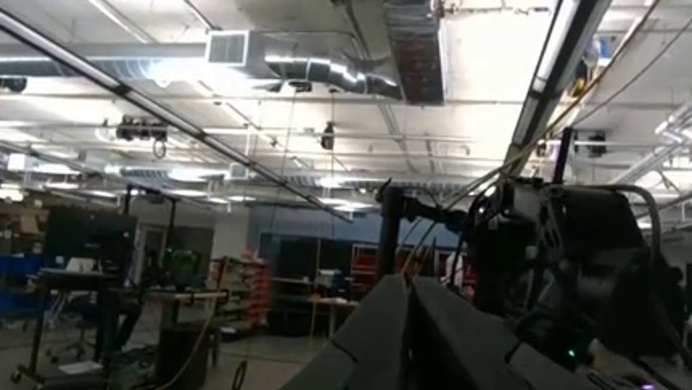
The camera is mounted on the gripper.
camera proximity the spot at (284, 216) vs the spot at (247, 49)	spot at (247, 49)
the spot at (380, 155) z distance from camera (metres)	5.7
the spot at (10, 286) camera range (metres)	5.4
estimated depth of the spot at (97, 118) (metres)	5.4
the spot at (304, 137) camera depth (metres)	5.5
